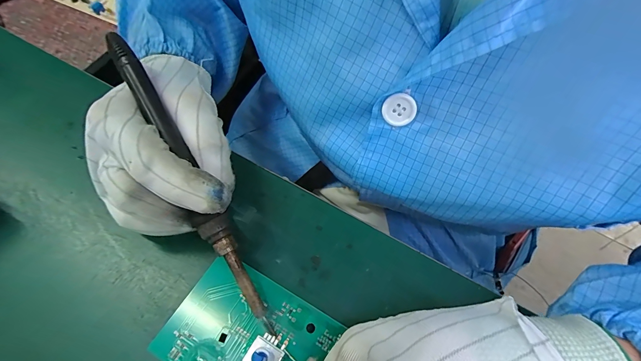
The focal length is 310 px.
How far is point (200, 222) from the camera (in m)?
0.178
